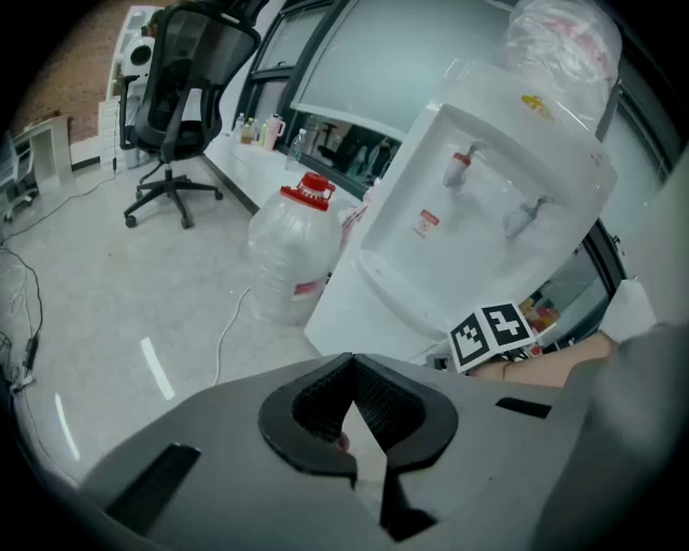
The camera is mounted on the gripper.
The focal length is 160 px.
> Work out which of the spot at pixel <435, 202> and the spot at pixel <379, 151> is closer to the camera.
spot at pixel <435, 202>
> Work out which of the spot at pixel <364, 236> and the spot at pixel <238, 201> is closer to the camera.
spot at pixel <364, 236>
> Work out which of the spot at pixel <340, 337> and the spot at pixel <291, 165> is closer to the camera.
spot at pixel <340, 337>
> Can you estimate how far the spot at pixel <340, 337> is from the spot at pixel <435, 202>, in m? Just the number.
0.404
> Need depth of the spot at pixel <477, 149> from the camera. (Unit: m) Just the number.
0.143
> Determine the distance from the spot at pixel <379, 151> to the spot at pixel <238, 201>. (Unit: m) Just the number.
1.065
